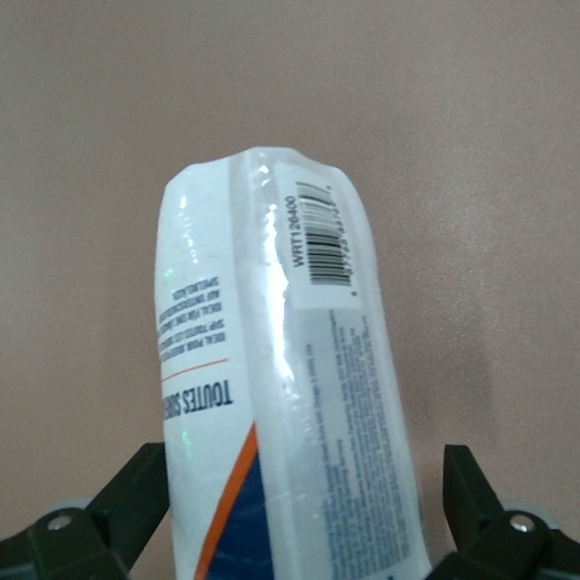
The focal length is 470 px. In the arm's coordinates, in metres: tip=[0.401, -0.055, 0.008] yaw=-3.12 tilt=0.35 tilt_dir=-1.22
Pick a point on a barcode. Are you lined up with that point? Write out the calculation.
Barcode: pixel (325, 241)
Going straight down, the gripper lands at: (306, 472)
Error right in the picture ≈ 0.016 m
Error up in the picture ≈ 0.065 m
Picture right, in the arm's axes = (cos(yaw), sin(yaw)) = (cos(-3.12), sin(-3.12)) = (-1.000, -0.022)
Picture up, in the arm's axes = (-sin(yaw), cos(yaw)) = (0.022, -1.000)
Move = error right × picture right + error up × picture up = 0.016 × (-1.000, -0.022) + 0.065 × (0.022, -1.000) = (-0.015, -0.065) m
New position = tip + move = (0.401, -0.055) + (-0.015, -0.065) = (0.386, -0.120) m
Length of the move = √((-0.015)² + (-0.065)²) = 0.067 m
Lined up (within 0.02 m)? 0.067 ≥ 0.02, so no
